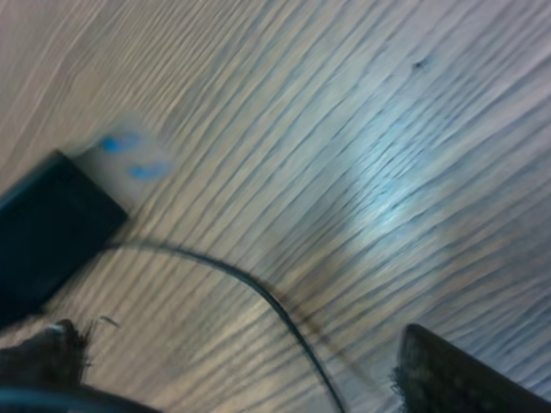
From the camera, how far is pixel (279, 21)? Looking through the camera, pixel (279, 21) is about 19.6 cm away.
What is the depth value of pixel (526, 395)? By my estimate, pixel (526, 395) is 6.5 cm from the camera.
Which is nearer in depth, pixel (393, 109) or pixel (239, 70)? Weighing pixel (393, 109) against pixel (239, 70) for camera distance, the nearer is pixel (393, 109).
